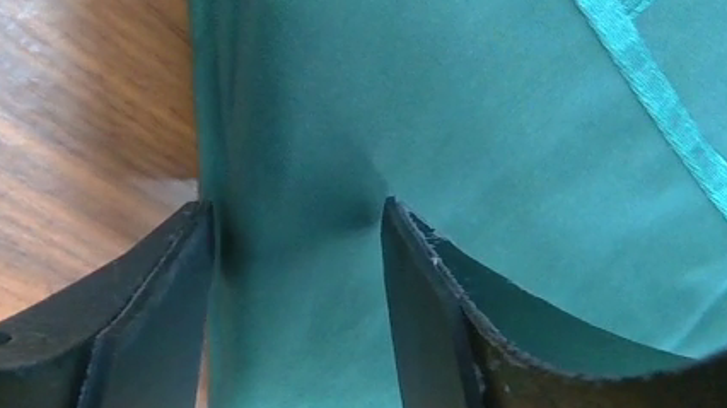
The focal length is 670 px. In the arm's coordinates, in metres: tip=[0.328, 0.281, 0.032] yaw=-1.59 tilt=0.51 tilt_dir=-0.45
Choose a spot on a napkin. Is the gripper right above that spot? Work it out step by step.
Napkin: pixel (459, 21)
Spot straight below the gripper: (285, 190)
Gap right in the picture ≈ 0.042 m
Gap up in the picture ≈ 0.038 m
Picture right, in the arm's axes = (cos(yaw), sin(yaw)) = (cos(-1.59), sin(-1.59)) = (-0.019, -1.000)
Picture up, in the arm's axes = (-sin(yaw), cos(yaw)) = (1.000, -0.019)
Move = gap right · picture right + gap up · picture up = 0.042 · (-0.019, -1.000) + 0.038 · (1.000, -0.019) = (0.037, -0.043) m
Goal = tip + move = (0.328, 0.281) + (0.037, -0.043) = (0.365, 0.238) m
Length of the move = √(0.037² + (-0.043)²) = 0.057 m
Lined up (within 0.02 m)? 0.057 ≥ 0.02, so no
